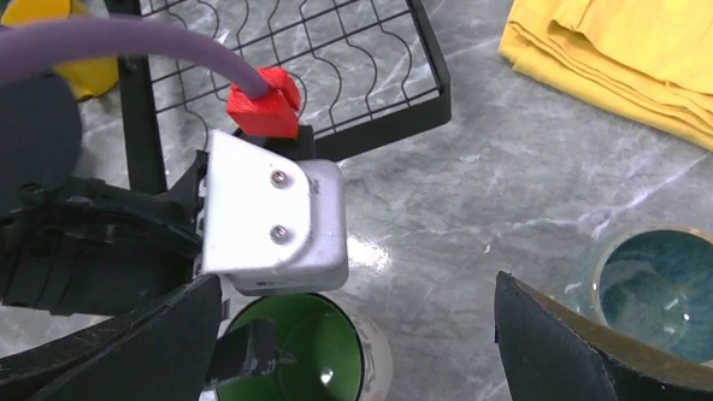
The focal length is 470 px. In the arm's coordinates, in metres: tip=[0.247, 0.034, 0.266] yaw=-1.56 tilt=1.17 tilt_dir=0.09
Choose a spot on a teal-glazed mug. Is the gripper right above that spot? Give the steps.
Teal-glazed mug: pixel (666, 285)
Spot straight below the gripper: (431, 336)
Offset right in the picture ≈ 0.179 m
Offset up in the picture ≈ 0.034 m
Picture right, in the arm's axes = (cos(yaw), sin(yaw)) = (cos(-1.56), sin(-1.56)) = (0.011, -1.000)
Picture up, in the arm's axes = (-sin(yaw), cos(yaw)) = (1.000, 0.011)
Move = offset right × picture right + offset up × picture up = 0.179 × (0.011, -1.000) + 0.034 × (1.000, 0.011) = (0.036, -0.179) m
Goal = tip + move = (0.247, 0.034) + (0.036, -0.179) = (0.283, -0.145) m
Distance to move = √(0.036² + (-0.179)²) = 0.183 m
Lined up (within 0.02 m)? 0.183 ≥ 0.02, so no
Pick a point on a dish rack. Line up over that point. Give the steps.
Dish rack: pixel (329, 11)
Spot straight below the gripper: (431, 336)
Offset right in the picture ≈ -0.093 m
Offset up in the picture ≈ 0.331 m
Picture right, in the arm's axes = (cos(yaw), sin(yaw)) = (cos(-1.56), sin(-1.56)) = (0.011, -1.000)
Picture up, in the arm's axes = (-sin(yaw), cos(yaw)) = (1.000, 0.011)
Move = offset right × picture right + offset up × picture up = -0.093 × (0.011, -1.000) + 0.331 × (1.000, 0.011) = (0.330, 0.097) m
Goal = tip + move = (0.247, 0.034) + (0.330, 0.097) = (0.577, 0.131) m
Distance to move = √(0.330² + 0.097²) = 0.344 m
Lined up already (within 0.02 m)? 0.344 ≥ 0.02, so no
